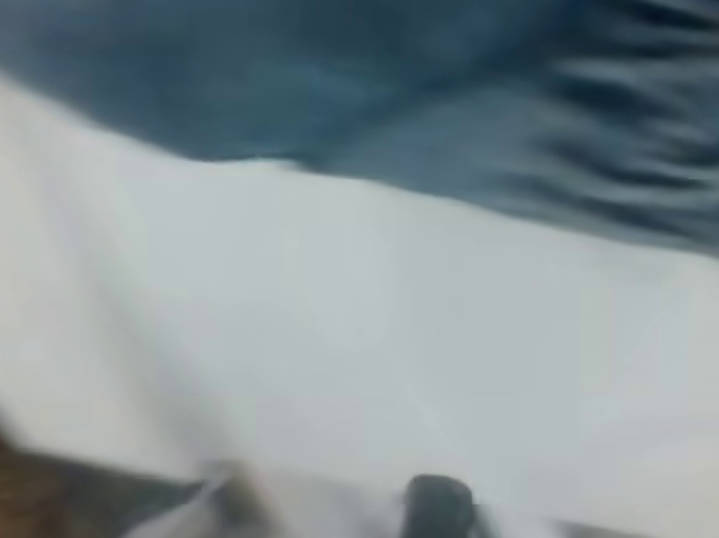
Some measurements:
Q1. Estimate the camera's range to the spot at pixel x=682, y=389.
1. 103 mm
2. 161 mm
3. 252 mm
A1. 3

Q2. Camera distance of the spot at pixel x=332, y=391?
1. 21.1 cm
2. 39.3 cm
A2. 2

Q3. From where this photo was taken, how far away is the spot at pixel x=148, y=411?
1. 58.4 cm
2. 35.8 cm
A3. 1

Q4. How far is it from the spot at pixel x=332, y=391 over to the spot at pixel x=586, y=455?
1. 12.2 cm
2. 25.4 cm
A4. 1

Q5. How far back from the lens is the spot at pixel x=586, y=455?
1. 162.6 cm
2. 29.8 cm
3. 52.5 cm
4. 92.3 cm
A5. 2

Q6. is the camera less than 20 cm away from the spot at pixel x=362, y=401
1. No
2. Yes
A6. 1

